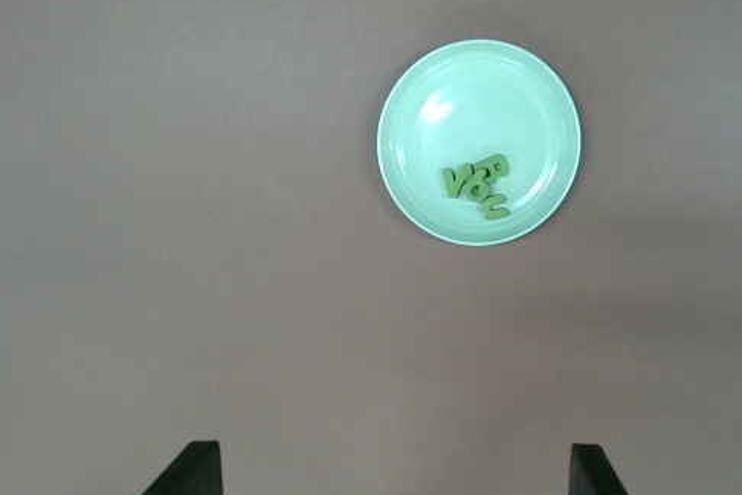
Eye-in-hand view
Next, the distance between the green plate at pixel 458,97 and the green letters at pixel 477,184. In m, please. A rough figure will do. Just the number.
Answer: 0.09
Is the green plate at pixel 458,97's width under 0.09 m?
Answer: No.
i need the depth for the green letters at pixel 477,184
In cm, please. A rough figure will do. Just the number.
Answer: 60
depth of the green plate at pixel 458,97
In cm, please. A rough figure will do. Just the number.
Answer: 59
